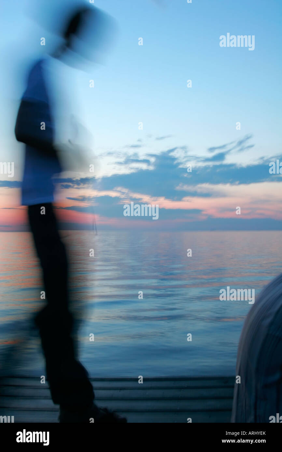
Question: Estimate the camera's range to point (29, 199). Report lengths in m.
Answer: 2.33

Question: Estimate the camera's range to the person's shoe. Report lengths in m.
Answer: 2.47

Question: Tell me if the person's dark trousers is beyond 1 metre from the camera. (Y/N)
Answer: Y.

Question: Guess how far point (53, 262) is from the lens. Report lengths in m.
Answer: 2.37

Question: Tell me the distance from the viewpoint to point (72, 371). Report lengths in m.
Answer: 2.42

Question: the depth at point (61, 155), in m?
Answer: 2.35

